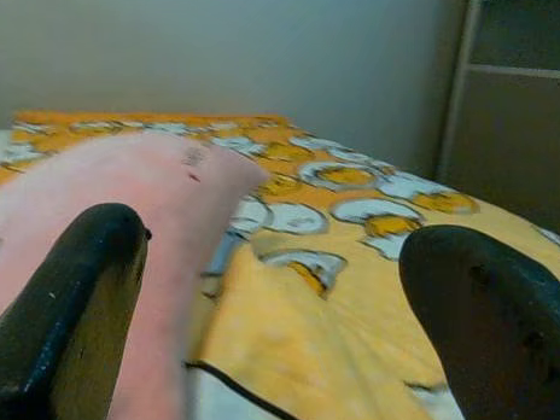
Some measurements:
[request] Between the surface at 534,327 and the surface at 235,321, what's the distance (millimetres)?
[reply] 325
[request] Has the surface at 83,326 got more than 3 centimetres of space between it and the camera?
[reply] yes
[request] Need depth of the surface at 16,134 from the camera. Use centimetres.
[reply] 111.9
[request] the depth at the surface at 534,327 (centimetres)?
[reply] 7.1
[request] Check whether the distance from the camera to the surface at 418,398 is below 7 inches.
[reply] no
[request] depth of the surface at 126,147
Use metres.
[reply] 0.436
